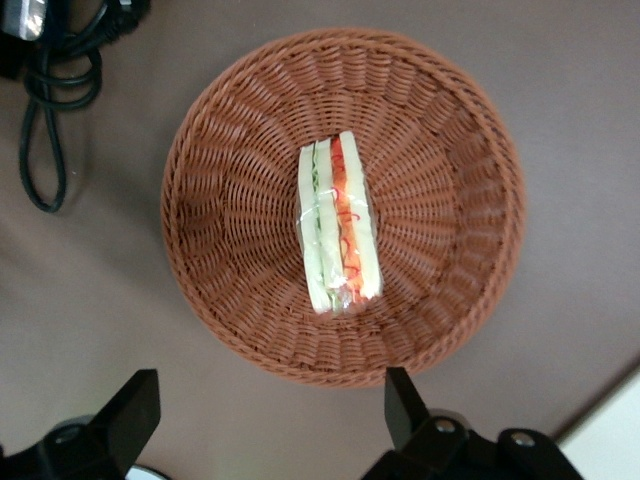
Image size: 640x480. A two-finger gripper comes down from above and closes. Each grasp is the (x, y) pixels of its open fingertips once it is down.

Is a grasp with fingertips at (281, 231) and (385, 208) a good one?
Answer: Yes

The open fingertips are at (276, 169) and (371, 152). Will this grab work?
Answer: No

